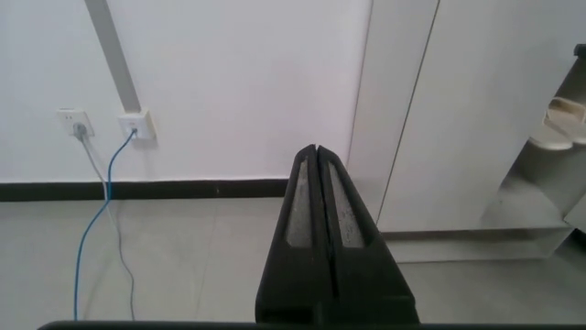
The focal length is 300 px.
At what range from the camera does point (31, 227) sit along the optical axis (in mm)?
742

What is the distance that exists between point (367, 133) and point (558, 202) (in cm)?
46.2

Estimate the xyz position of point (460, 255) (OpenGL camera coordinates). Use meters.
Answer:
(0.417, -0.217, -0.719)

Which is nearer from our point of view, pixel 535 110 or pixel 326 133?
pixel 535 110

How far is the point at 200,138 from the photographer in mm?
713

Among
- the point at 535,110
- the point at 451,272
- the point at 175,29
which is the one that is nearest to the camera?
the point at 535,110

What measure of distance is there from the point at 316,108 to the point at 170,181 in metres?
0.418

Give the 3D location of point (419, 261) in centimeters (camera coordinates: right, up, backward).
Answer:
(31.2, -22.8, -70.9)

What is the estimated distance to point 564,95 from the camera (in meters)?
0.633

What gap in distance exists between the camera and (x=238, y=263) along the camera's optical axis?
27.05 inches

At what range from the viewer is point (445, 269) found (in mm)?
697

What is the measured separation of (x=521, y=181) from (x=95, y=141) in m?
1.039

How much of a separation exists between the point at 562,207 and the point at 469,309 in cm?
30.2

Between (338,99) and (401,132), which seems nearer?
(401,132)

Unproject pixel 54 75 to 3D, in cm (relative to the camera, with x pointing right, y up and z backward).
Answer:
(-48.4, 18.7, -61.1)

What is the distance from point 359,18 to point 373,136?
23.0cm

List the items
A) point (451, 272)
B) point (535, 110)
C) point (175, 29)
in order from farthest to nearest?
point (451, 272), point (175, 29), point (535, 110)

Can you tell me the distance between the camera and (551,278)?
2.261ft

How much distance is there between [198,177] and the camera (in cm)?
78.0

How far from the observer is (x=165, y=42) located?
58.6cm

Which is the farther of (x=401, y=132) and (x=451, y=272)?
(x=451, y=272)

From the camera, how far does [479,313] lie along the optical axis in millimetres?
624

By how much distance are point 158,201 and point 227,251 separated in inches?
9.88
